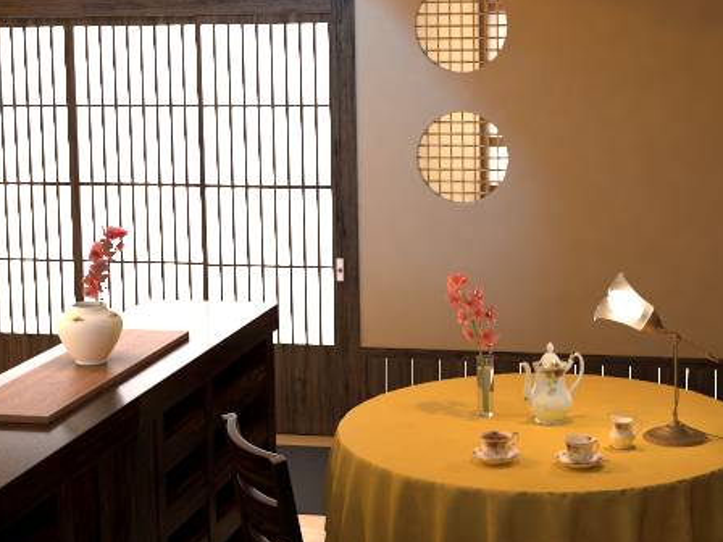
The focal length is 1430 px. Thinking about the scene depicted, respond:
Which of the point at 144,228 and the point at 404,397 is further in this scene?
the point at 144,228

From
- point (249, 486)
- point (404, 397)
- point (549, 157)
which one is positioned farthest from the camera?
point (549, 157)

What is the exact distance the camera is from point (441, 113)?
6473 mm

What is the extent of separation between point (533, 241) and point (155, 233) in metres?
3.25

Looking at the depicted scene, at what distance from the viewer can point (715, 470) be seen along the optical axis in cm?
403

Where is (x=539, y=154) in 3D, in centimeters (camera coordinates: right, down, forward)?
(80, -53, 640)

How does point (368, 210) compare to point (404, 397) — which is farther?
point (368, 210)

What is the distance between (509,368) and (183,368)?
267 centimetres

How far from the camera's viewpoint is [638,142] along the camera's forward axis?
20.6ft

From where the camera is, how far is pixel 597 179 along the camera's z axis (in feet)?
20.9

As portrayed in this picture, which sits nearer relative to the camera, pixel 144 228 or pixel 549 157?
pixel 549 157

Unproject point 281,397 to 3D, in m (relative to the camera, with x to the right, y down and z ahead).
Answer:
(-0.38, 0.60, 6.91)

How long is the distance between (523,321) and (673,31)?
1475 millimetres

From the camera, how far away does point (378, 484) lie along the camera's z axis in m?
4.15

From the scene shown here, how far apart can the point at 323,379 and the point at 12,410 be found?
10.6 ft

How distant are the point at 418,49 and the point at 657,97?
3.59 feet

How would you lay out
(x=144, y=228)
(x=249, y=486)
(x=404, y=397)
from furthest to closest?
(x=144, y=228)
(x=404, y=397)
(x=249, y=486)

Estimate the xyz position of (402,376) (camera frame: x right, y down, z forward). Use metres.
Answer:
(0.19, 0.49, 6.73)

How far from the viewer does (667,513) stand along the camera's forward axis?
3.94m

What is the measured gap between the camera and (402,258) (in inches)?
261

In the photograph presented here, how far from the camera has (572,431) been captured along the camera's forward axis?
444 cm

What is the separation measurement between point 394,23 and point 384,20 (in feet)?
0.15

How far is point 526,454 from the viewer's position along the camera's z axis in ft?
13.9
